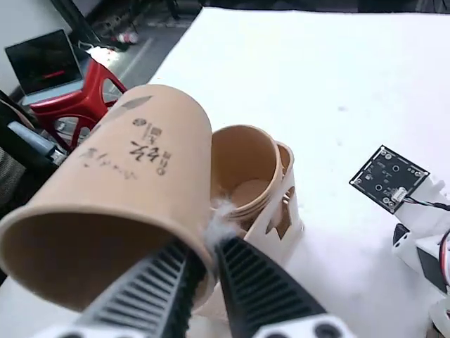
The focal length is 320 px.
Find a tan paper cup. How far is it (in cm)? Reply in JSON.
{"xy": [246, 167], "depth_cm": 30.0}
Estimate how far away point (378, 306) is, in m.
0.316
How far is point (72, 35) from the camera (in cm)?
221.6
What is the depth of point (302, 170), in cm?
41.6
